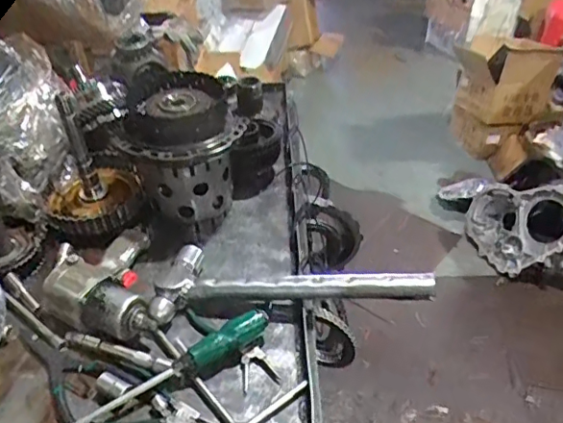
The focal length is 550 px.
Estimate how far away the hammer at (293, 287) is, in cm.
76.7
